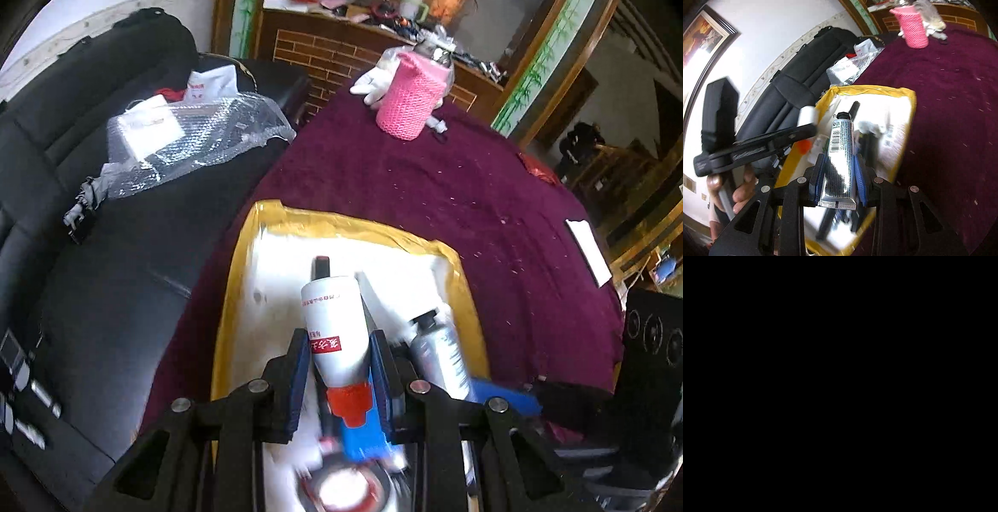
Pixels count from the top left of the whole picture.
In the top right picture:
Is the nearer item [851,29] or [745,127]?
[745,127]

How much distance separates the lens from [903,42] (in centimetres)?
30.1

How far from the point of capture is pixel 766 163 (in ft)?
2.985

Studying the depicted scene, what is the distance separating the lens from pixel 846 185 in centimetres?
9.2

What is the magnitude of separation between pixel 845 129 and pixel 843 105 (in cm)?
15.5

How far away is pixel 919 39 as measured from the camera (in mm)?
227

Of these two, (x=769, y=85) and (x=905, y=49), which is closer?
(x=905, y=49)

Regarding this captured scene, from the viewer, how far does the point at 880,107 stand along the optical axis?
21.6cm

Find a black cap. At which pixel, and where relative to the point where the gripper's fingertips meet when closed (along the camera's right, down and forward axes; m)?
(843,115), offset (0.005, -0.052, 0.021)

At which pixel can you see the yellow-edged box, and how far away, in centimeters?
(879, 88), 21.1 centimeters

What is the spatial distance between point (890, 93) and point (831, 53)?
3.470 feet

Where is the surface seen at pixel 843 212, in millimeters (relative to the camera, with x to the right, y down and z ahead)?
(6, 115, 139)

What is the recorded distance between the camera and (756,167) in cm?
89.1

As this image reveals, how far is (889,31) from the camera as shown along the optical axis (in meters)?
0.897

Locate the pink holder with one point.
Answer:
(914, 25)

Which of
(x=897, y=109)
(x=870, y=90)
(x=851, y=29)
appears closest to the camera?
(x=897, y=109)

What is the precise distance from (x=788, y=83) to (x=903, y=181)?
3.439ft

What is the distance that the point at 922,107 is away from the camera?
0.575ft

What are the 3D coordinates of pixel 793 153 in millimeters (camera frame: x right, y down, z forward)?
(-90, 50, 225)

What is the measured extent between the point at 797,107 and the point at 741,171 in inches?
35.68
